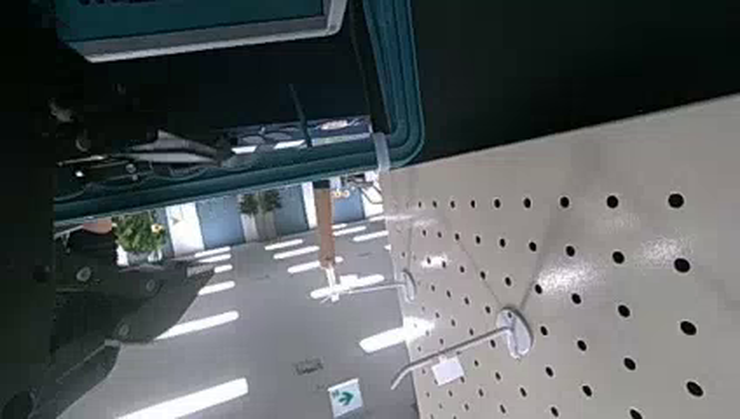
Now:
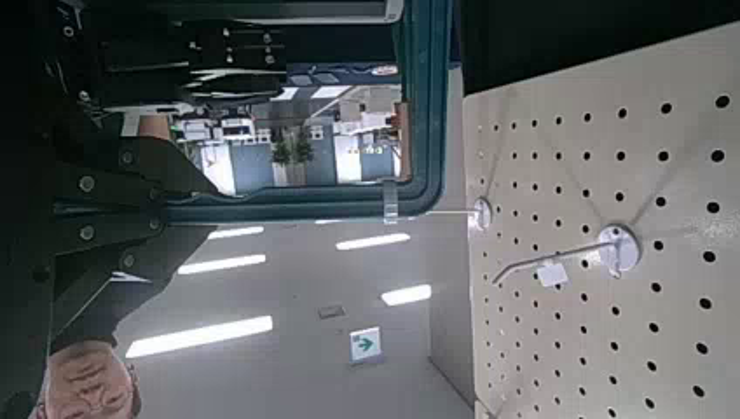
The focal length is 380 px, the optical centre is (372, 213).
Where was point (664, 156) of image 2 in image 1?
[533, 246]
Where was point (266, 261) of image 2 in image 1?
[238, 317]
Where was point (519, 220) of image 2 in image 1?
[436, 295]
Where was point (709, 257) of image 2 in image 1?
[582, 346]
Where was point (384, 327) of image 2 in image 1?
[364, 377]
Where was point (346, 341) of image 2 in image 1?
[325, 397]
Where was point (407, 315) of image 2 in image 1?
[388, 360]
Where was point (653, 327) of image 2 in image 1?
[554, 411]
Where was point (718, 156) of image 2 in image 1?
[570, 251]
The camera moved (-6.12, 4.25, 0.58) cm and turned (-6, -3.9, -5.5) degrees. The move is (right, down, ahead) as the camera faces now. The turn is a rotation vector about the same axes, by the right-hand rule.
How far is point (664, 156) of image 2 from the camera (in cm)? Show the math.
Match in image 1: (533, 246)
Lens distortion: small
With the camera's turn undone = (533, 246) rotated by (6, 3.9, 5.5) degrees = (561, 224)
Parallax in x = 561 - 664 = -103 px
Pixels from centre = 561 - 372 = 189 px
Depth = (focal length * move right - pixels from centre * move ahead) / parallax = (380 * (-6.12) - 189 * 0.58) / (-103) = (-2325.6 - 109.62) / (-103) = -2435.22 / (-103) = 23.6 cm
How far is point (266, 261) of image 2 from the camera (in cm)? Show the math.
Match in image 1: (238, 317)
Lens distortion: small
With the camera's turn undone = (238, 317) rotated by (6, 3.9, 5.5) degrees = (262, 262)
Parallax in x = 262 - 266 = -4 px, too small to triangulate
Depth: about 405.8 cm
